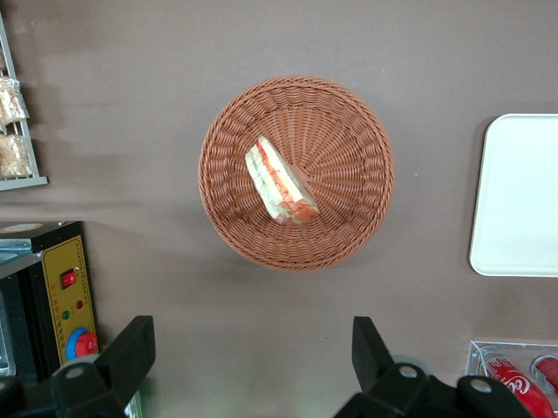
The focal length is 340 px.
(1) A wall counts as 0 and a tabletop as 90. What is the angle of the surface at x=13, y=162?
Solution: 73°
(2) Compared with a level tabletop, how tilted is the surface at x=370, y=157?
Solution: 61°
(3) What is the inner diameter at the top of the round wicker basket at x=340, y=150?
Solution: 27.4 cm
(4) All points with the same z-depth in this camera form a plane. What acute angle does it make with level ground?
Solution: 11°
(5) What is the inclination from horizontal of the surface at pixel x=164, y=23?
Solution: 0°
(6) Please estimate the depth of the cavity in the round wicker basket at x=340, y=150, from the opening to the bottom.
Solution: 4.5 cm
